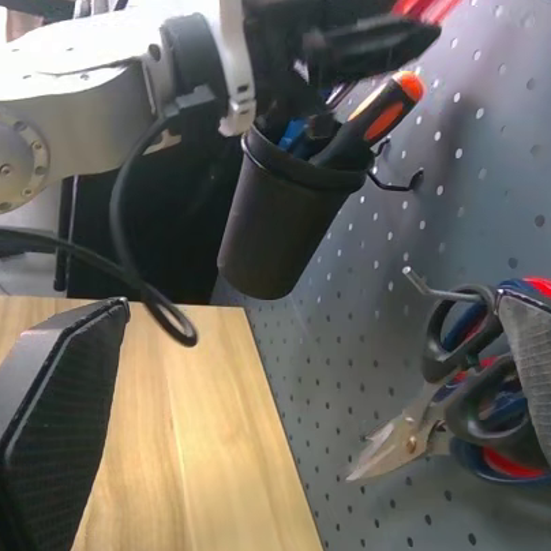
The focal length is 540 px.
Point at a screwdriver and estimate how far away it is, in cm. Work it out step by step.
Pixel: (390, 102)
Edges: (355, 111), (383, 135)
Size in pixels = √((383 - 355)² + (135 - 111)²) = 37 px
Real size ≈ 2.2 cm
Depth = focal length · real size / size in pixels = 540 · 2.2 / 37 = 32.1 cm
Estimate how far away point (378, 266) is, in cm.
39.3
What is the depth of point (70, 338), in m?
0.08
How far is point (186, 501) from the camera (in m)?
0.42
